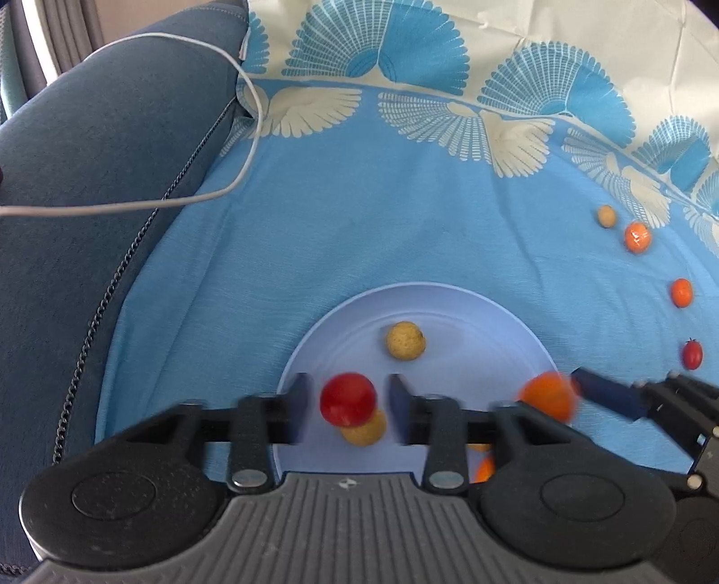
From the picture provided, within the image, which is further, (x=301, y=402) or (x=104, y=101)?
(x=104, y=101)

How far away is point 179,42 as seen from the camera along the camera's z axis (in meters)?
0.239

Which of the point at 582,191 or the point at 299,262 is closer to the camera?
the point at 299,262

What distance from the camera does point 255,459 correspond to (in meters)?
0.068

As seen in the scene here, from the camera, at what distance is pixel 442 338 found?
0.755ft

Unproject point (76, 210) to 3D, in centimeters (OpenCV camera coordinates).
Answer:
(-12.6, -4.1, 11.1)

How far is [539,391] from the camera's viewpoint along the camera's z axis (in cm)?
15.5

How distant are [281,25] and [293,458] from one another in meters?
0.484

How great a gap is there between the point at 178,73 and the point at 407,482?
0.360m

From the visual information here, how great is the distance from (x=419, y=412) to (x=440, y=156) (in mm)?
322

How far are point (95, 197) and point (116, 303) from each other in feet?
0.269

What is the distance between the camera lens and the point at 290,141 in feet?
1.165

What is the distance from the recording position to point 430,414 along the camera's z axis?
3.86 inches

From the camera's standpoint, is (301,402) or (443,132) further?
(443,132)

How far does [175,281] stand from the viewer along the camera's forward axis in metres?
0.241

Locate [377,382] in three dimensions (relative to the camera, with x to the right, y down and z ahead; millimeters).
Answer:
(17, 52, 213)

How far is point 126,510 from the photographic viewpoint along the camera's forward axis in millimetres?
43

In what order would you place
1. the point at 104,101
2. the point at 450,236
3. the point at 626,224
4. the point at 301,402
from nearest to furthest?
the point at 301,402, the point at 104,101, the point at 450,236, the point at 626,224

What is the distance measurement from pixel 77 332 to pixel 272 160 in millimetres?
258

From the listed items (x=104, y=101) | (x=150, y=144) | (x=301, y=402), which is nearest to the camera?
(x=301, y=402)

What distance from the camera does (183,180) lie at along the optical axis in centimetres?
27.7

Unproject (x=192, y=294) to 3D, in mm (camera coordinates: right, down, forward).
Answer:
(-124, -6, 241)

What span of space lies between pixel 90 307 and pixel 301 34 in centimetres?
40.9
